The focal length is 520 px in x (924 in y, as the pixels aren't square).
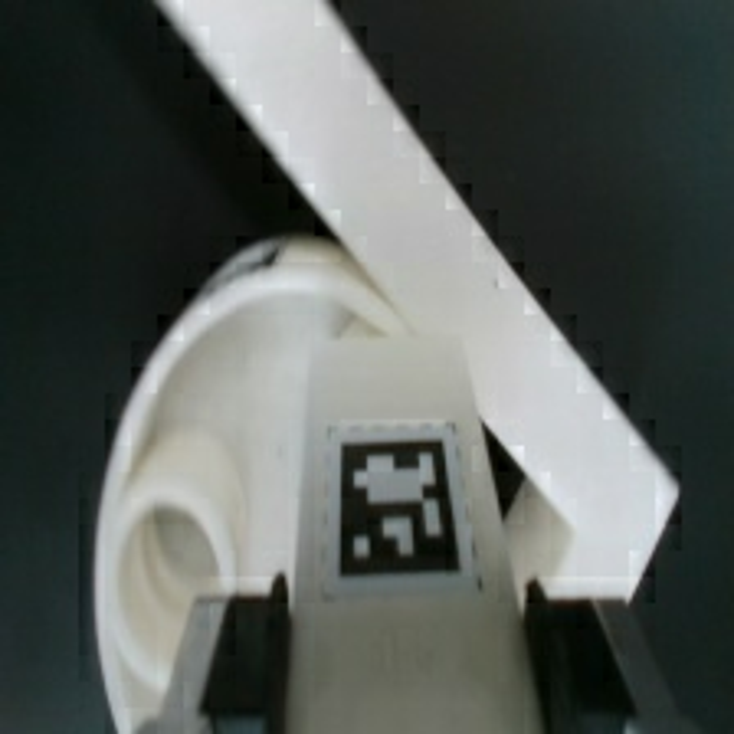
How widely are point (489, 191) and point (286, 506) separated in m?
0.078

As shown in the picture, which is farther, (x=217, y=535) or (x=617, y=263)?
(x=617, y=263)

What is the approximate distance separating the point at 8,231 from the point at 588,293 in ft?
0.546

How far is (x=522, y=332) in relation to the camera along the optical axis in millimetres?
126

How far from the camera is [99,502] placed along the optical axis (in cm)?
15.8

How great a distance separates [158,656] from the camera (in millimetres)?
141

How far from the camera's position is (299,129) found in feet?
0.380

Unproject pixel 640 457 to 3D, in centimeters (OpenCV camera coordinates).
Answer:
(7.0, 1.4, 13.5)

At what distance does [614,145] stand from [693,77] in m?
0.024

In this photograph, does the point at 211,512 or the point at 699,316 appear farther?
the point at 699,316

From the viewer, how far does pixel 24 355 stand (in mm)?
149

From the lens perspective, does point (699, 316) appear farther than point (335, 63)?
Yes

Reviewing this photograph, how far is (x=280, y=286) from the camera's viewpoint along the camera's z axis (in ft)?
0.396

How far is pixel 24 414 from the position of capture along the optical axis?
15.2 cm

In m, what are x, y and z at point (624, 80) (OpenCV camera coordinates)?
(0.071, -0.045, 0.147)

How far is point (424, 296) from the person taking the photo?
0.405ft

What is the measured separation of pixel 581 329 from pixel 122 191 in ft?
0.443

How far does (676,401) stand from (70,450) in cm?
18.5

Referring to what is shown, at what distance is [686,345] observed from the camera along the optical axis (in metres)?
0.160

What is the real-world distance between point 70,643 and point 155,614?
0.043 m

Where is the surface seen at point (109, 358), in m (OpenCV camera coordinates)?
(-0.076, 0.000, 0.151)
